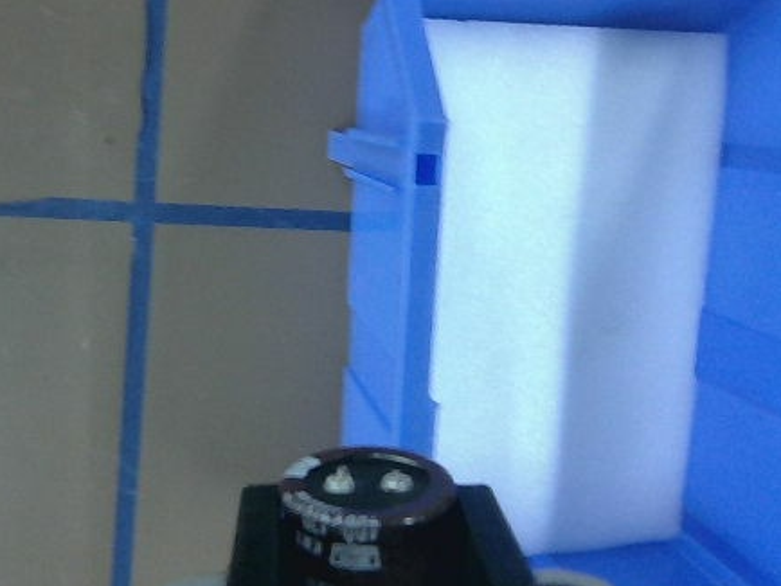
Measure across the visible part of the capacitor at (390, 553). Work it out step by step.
True span ≈ 2.9 cm
Edges: (279, 553), (461, 553)
Apparent span = 461 - 279 = 182 px
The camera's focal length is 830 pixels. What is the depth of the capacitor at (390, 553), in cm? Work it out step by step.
Depth = focal length · true span / apparent span = 830 · 2.9 / 182 = 13.2 cm
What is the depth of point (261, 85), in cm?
39.3
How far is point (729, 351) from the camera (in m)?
0.404
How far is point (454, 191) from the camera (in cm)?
39.7
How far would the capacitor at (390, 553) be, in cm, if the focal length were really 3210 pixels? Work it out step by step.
Depth = focal length · true span / apparent span = 3210 · 2.9 / 182 = 51.1 cm
